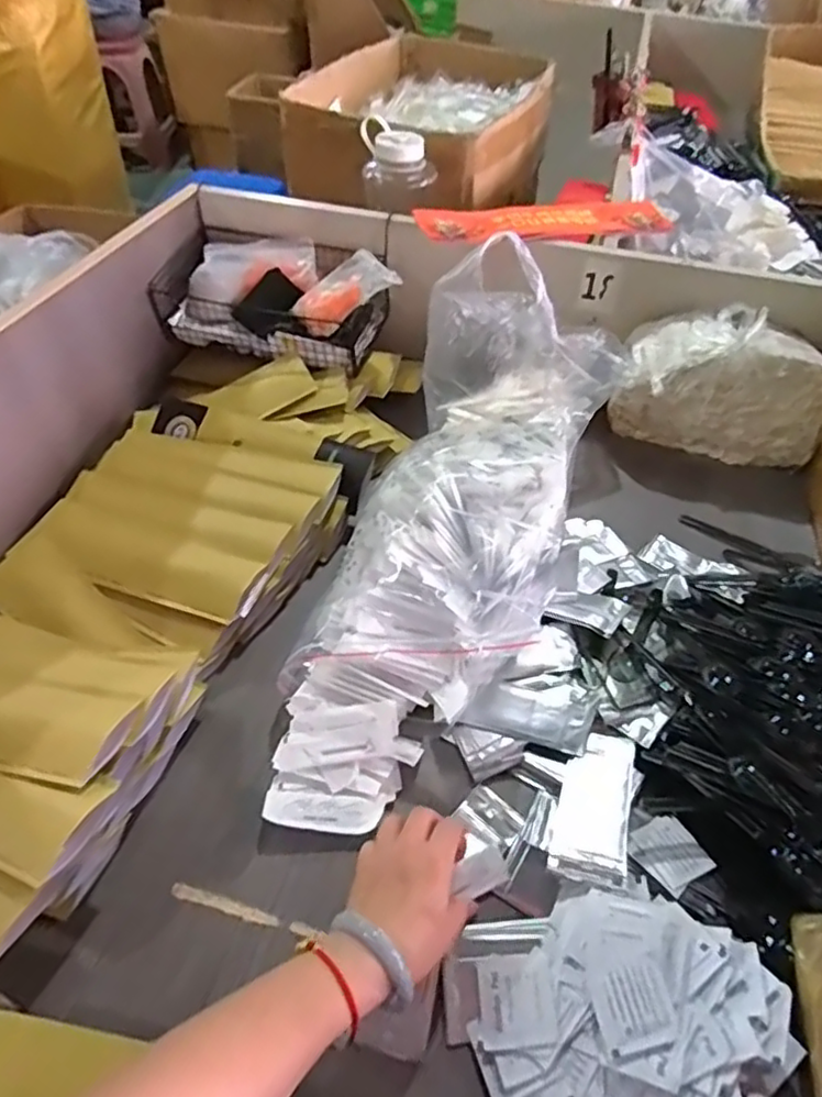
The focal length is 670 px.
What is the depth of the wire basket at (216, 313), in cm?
89.1
